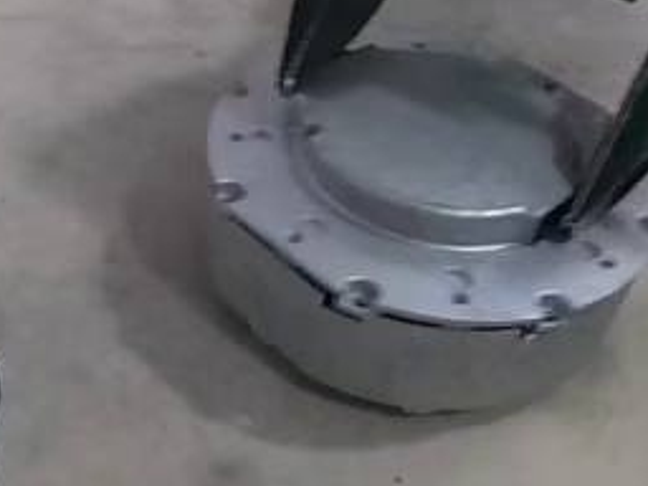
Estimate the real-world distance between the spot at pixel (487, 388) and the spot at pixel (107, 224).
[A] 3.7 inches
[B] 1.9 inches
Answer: A
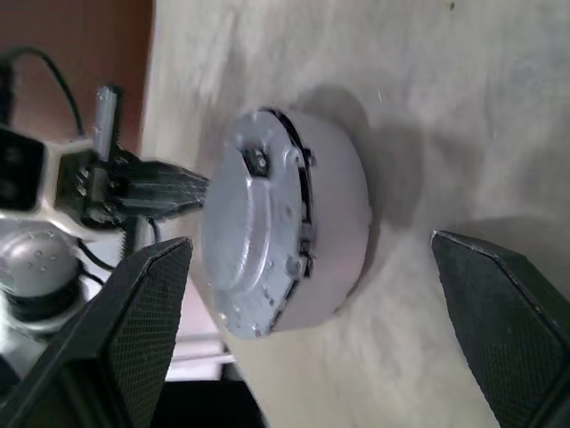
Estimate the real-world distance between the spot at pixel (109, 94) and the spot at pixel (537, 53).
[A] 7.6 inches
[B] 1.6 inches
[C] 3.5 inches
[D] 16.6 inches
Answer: A
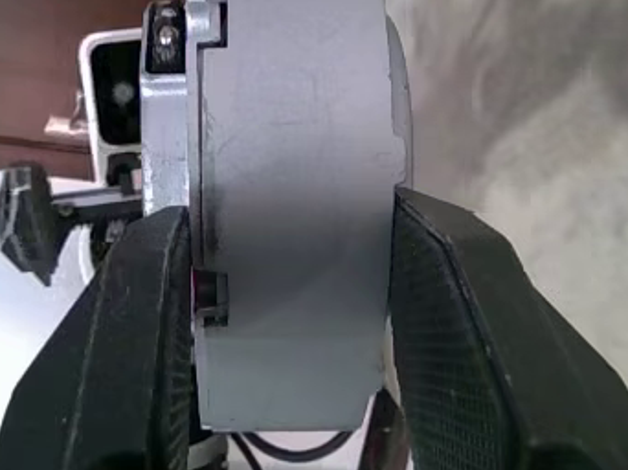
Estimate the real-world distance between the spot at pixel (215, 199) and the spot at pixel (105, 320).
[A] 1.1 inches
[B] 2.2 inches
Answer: A
